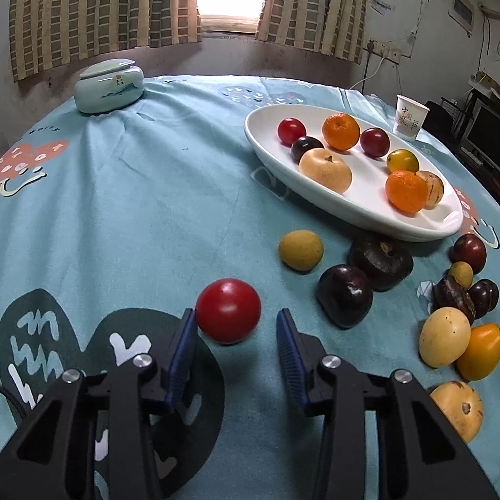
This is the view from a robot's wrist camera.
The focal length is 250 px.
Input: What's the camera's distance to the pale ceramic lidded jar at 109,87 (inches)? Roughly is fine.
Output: About 12 in.
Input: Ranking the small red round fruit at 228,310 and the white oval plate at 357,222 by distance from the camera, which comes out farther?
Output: The white oval plate sits farther back.
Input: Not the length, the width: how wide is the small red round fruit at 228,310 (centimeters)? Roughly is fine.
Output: Around 3 cm, I'd say.
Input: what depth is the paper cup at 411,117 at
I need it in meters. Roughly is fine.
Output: That's 0.34 m.
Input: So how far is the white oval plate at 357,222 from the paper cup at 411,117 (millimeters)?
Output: Looks like 392 mm.
